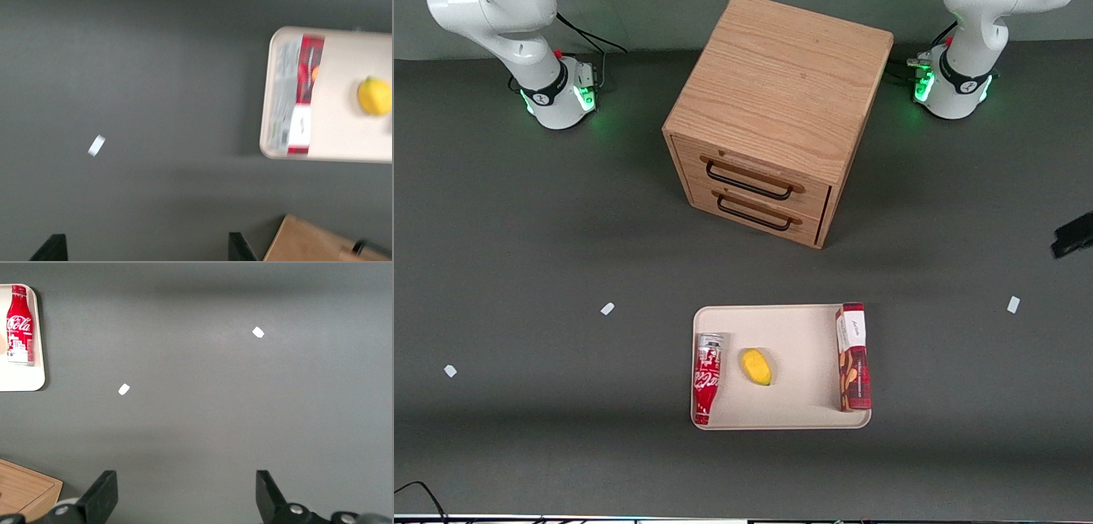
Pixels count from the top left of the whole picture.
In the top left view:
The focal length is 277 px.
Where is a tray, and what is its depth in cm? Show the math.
Location: (342, 140)
Endpoints: (325, 159), (330, 30)
Span in pixels = √((330 - 325)² + (159 - 30)²) = 129 px
Physical span ≈ 27.3 cm
Depth = focal length · physical span / span in pixels = 277 · 27.3 / 129 = 58.6 cm
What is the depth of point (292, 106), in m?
0.51
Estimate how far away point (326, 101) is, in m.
0.59
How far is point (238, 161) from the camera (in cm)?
59.5
